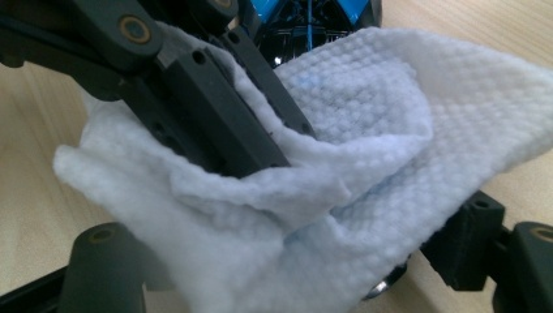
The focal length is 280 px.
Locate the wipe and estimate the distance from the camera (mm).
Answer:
(364, 118), 74 mm

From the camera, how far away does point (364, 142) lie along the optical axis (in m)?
0.06

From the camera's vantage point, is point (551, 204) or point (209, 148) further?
point (551, 204)

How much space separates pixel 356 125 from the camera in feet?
0.24

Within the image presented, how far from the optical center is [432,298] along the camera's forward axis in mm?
91

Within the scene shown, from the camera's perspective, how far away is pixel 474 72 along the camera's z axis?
7.1 centimetres

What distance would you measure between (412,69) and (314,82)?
0.090ft

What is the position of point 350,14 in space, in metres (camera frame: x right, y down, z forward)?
(0.032, -0.060, 0.120)

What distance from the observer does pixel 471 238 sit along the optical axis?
0.200 ft

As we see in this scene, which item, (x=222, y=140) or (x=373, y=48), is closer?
(x=222, y=140)

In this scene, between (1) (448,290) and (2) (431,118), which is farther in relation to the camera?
(1) (448,290)

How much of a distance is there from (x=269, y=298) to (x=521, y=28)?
195mm

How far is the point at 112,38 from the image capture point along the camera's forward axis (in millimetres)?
46

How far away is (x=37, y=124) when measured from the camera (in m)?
0.13

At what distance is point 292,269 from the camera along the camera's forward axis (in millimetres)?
60

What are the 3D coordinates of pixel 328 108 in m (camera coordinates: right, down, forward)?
(0.014, -0.013, 0.078)

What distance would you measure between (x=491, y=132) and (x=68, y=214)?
137 millimetres

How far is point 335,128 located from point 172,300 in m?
0.07
